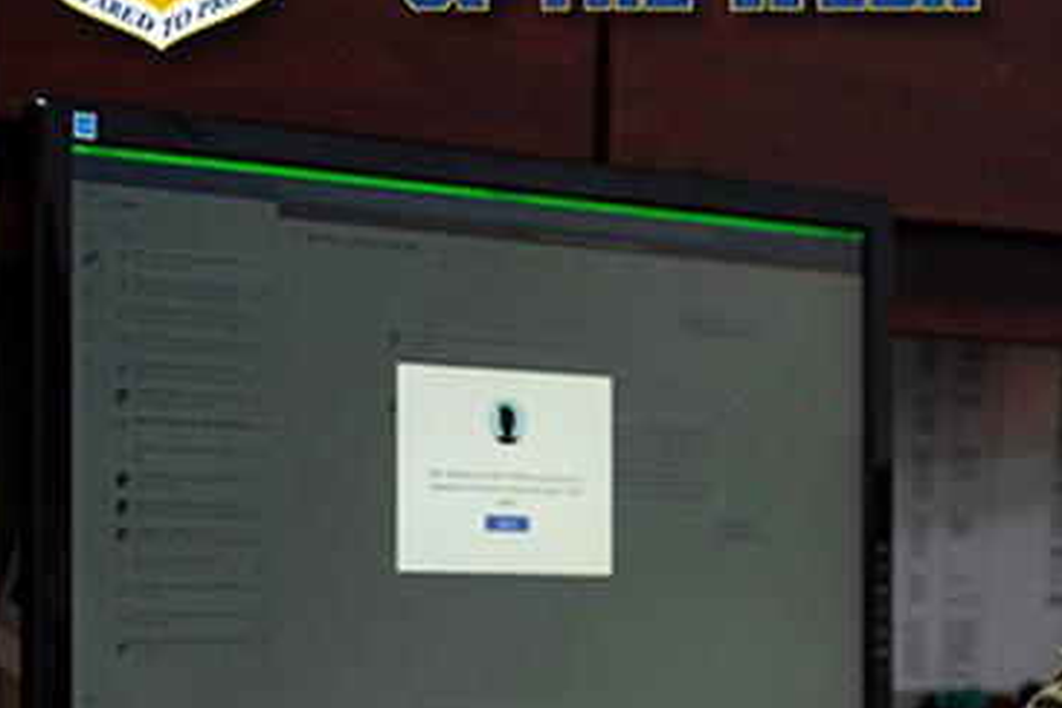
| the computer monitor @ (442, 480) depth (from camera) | 2.47 m |
